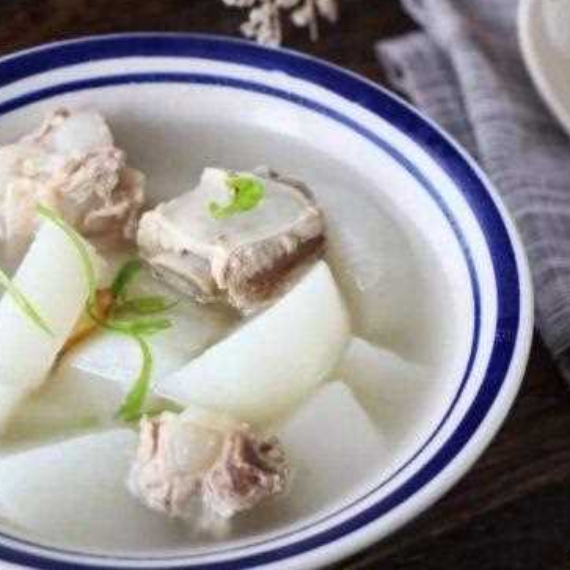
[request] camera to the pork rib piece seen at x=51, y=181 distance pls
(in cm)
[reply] 54.8 cm
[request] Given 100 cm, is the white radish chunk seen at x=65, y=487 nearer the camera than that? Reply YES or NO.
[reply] YES
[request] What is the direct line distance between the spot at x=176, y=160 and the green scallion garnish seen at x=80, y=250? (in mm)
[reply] 75 mm
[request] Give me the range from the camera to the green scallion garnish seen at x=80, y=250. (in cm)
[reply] 52.5 cm
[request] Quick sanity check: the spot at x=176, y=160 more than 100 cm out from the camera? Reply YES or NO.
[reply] NO
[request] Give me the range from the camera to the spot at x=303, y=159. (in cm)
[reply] 58.8 cm
